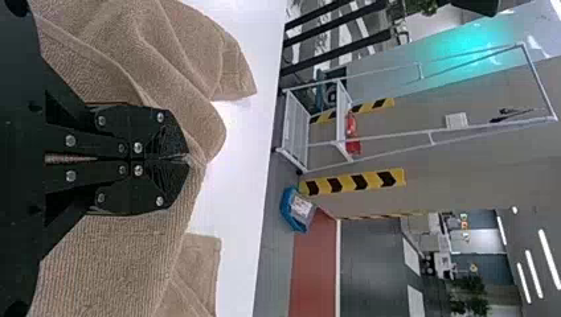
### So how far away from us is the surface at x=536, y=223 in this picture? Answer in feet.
22.5 ft.

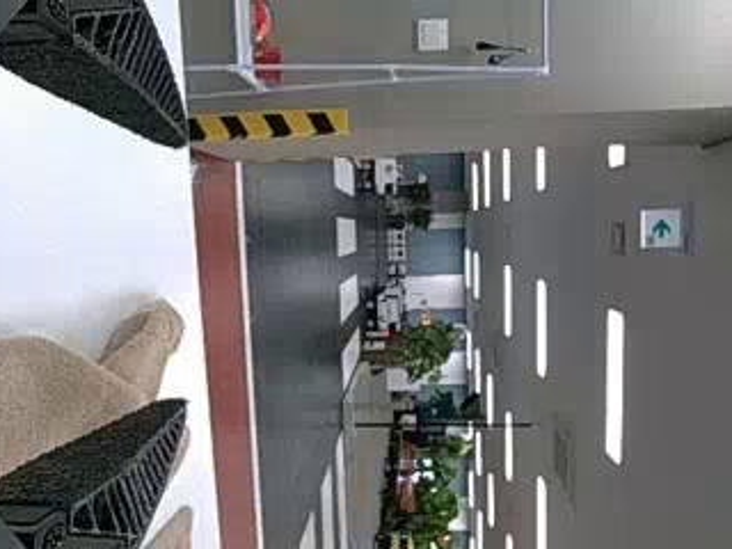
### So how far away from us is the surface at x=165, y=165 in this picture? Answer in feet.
1.8 ft.

